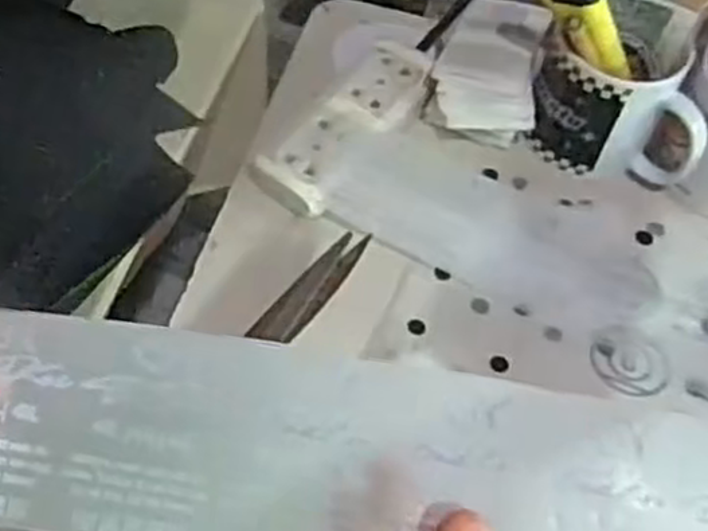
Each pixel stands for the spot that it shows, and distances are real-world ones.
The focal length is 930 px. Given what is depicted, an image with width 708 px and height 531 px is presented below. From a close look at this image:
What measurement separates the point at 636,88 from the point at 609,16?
0.154 feet

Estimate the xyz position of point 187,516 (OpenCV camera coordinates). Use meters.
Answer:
(-0.058, 0.085, 0.330)

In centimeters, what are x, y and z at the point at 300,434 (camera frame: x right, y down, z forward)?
(-2.0, 5.8, 33.9)

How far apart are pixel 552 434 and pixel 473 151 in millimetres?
338

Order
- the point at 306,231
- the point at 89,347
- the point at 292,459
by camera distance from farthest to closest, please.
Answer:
the point at 306,231 → the point at 292,459 → the point at 89,347

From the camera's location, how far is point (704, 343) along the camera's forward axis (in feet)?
1.980

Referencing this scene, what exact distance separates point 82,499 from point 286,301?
0.883 feet

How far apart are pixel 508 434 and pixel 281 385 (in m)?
0.081

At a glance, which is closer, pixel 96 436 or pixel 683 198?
pixel 96 436

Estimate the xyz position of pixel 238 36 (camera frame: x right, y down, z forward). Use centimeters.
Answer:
(-8.8, -17.4, 69.6)

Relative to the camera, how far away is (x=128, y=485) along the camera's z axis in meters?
0.322

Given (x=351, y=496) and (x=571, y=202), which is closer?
(x=351, y=496)

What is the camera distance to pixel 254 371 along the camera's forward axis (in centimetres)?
32.9

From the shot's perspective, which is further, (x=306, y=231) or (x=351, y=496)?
(x=306, y=231)

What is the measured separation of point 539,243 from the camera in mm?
624

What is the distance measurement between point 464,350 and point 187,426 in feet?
0.946

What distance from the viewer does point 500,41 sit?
0.654 metres

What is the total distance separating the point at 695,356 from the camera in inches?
23.59

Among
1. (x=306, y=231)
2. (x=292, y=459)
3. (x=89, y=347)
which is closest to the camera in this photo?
(x=89, y=347)

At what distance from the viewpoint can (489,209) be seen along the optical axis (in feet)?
2.049

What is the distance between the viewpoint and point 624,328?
1.979 feet

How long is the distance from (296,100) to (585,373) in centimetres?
25.2

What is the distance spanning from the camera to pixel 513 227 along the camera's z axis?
624 millimetres
